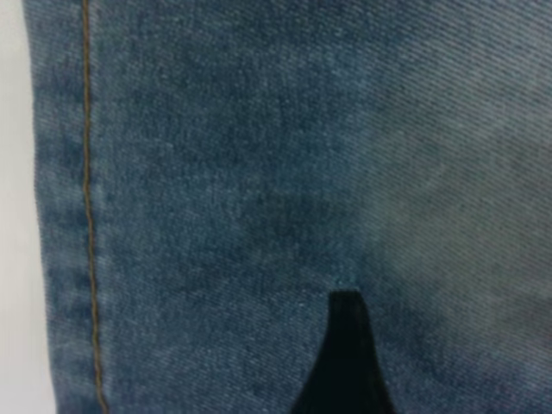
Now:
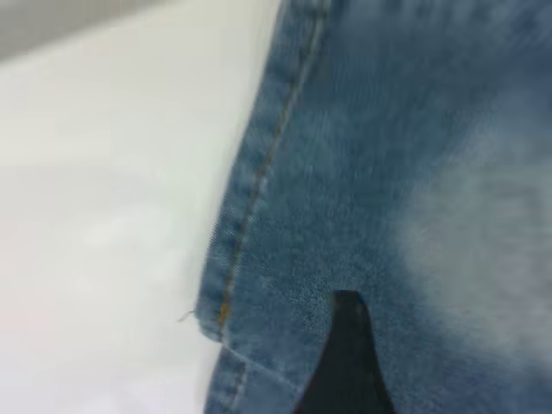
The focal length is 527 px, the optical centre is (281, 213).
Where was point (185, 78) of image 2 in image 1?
out of view
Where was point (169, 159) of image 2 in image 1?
out of view
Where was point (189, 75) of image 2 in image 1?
out of view
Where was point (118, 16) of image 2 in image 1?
out of view
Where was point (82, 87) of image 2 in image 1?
out of view
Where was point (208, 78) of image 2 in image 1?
out of view
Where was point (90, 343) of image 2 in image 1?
out of view
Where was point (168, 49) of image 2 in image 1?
out of view
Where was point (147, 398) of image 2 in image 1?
out of view
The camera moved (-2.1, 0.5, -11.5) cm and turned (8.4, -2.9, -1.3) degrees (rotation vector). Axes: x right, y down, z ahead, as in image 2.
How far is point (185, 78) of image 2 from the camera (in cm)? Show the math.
In image 1: out of view, so can't triangulate
Depth ≈ 24.9 cm
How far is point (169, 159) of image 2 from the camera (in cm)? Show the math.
In image 1: out of view, so can't triangulate
Depth ≈ 25.7 cm
